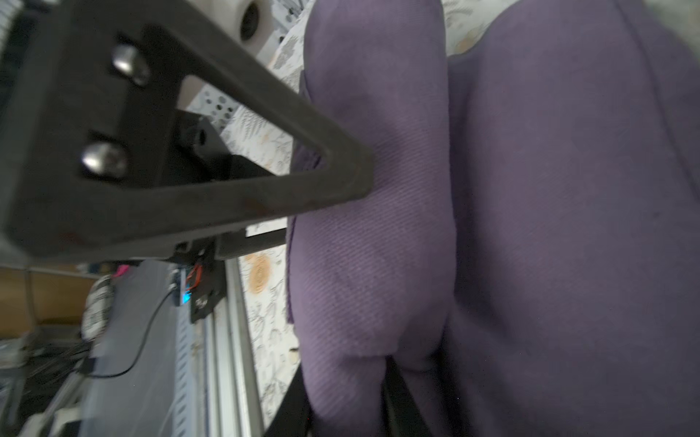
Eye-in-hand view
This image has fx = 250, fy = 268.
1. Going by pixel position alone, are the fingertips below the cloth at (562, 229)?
Yes.
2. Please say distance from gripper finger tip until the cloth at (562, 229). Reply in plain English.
0.093 meters, roughly.
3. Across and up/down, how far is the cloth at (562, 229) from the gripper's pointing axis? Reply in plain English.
You'd move 0.080 meters right and 0.043 meters up.
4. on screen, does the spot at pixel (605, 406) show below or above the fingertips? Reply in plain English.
In the photo, the spot at pixel (605, 406) is below the fingertips.
